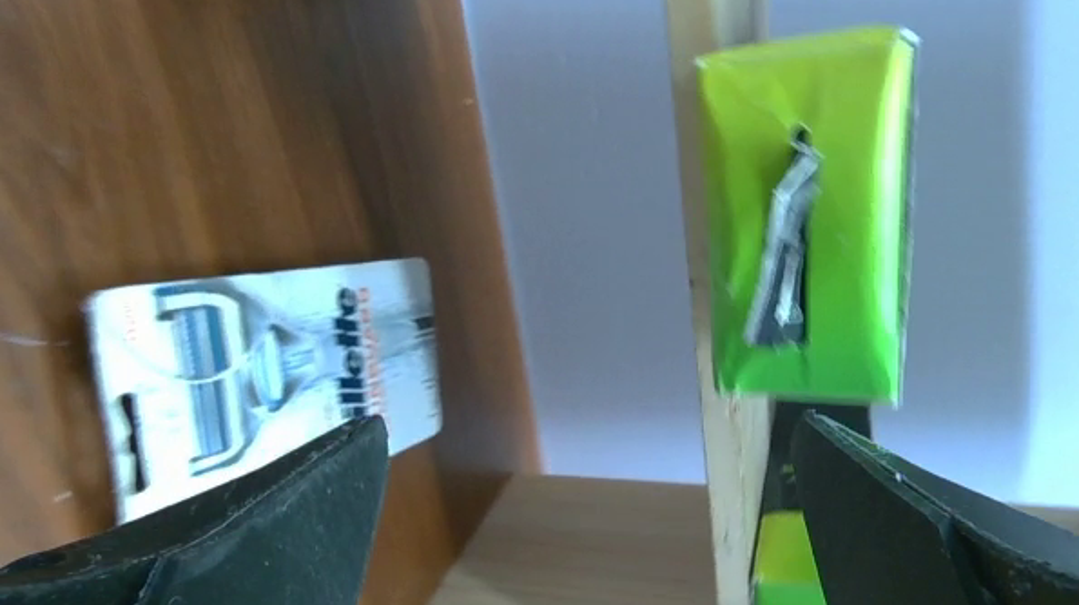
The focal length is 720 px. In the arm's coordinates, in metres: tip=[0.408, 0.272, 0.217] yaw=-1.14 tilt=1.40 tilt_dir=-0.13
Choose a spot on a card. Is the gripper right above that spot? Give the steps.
Card: pixel (272, 379)
Where the gripper would land: left of the image
Gap right in the image ≈ 0.104 m
Gap up in the image ≈ 0.020 m
Image right, in the arm's axes = (cos(yaw), sin(yaw)) = (cos(-1.14), sin(-1.14)) = (0.418, -0.909)
Image up, in the arm's axes = (-sin(yaw), cos(yaw)) = (0.909, 0.418)
Move = gap right × image right + gap up × image up = 0.104 × (0.418, -0.909) + 0.020 × (0.909, 0.418) = (0.062, -0.086) m
Target = tip + move = (0.408, 0.272) + (0.062, -0.086) = (0.470, 0.186) m
Distance to move = √(0.062² + (-0.086)²) = 0.106 m
Lined up (within 0.02 m)? 0.106 ≥ 0.02, so no
